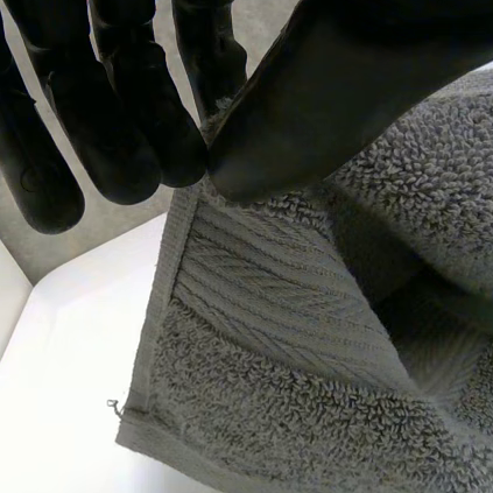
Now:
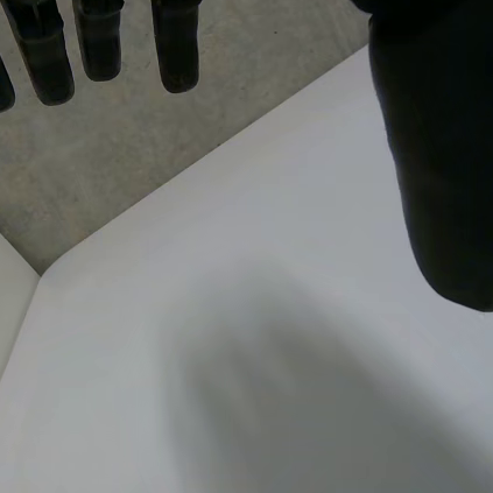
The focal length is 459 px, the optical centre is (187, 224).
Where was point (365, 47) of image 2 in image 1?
hidden
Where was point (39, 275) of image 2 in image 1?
[32, 285]
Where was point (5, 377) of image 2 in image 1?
out of view
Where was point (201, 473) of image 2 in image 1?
out of view
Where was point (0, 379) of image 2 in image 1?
out of view
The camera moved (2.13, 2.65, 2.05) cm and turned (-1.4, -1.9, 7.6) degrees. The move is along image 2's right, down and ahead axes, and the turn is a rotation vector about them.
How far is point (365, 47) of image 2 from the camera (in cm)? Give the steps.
Same point in image 1: hidden, so can't triangulate
Depth ~ 64.3 cm
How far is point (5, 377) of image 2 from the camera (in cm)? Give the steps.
Same point in image 1: out of view, so can't triangulate
Depth ~ 45.6 cm
